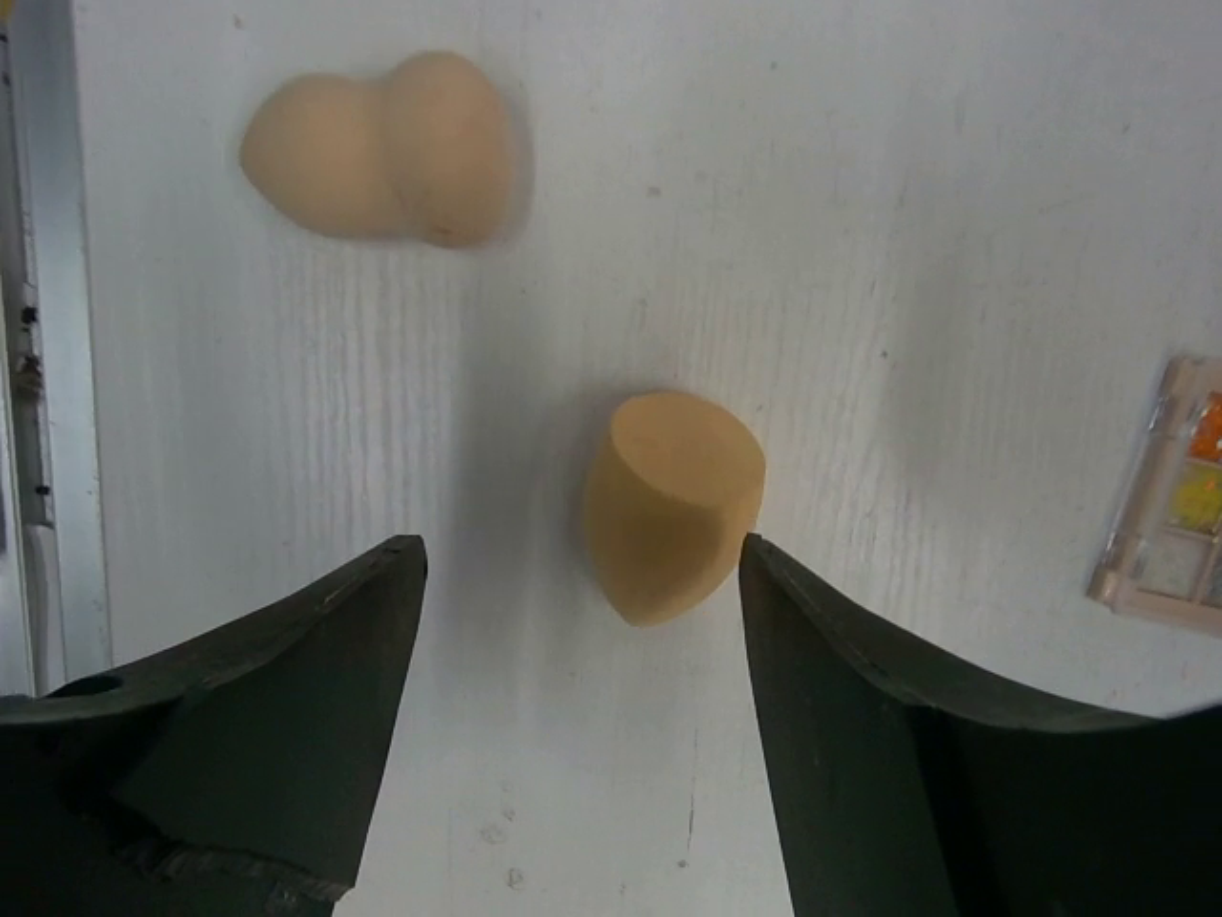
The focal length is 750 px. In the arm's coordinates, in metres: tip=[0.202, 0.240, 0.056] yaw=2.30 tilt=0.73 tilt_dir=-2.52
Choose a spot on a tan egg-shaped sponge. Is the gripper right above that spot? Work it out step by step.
Tan egg-shaped sponge: pixel (673, 503)
Spot straight below the gripper: (571, 507)
Error right in the image ≈ 0.019 m
Error up in the image ≈ 0.010 m
Image right, in the arm's axes = (cos(yaw), sin(yaw)) = (cos(2.30), sin(2.30)) = (-0.666, 0.746)
Image up, in the arm's axes = (-sin(yaw), cos(yaw)) = (-0.746, -0.666)
Move = error right × image right + error up × image up = 0.019 × (-0.666, 0.746) + 0.010 × (-0.746, -0.666) = (-0.020, 0.008) m
Target = tip + move = (0.202, 0.240) + (-0.020, 0.008) = (0.182, 0.248) m
Distance to move = √((-0.020)² + 0.008²) = 0.022 m
Lined up (within 0.02 m)? 0.022 ≥ 0.02, so no
